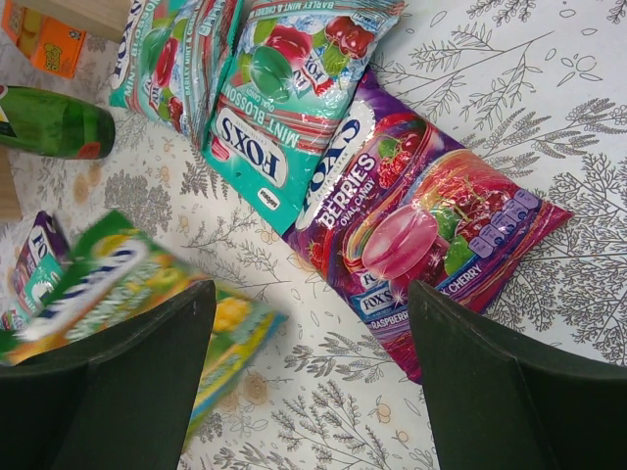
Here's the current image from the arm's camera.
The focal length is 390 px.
Input: The green bottle sideways from the fingers: how far (centimeters)? Round it. Positive means left.
Output: 27
Input: How far ahead of your fingertips is the teal candy bag at pixel x=301, y=59, counting only the way the gripper faces (centimeters)? Round it.
Output: 17
Input: Looking at this photo, what's the depth of the green bottle (centimeters)? Round it.
Output: 38
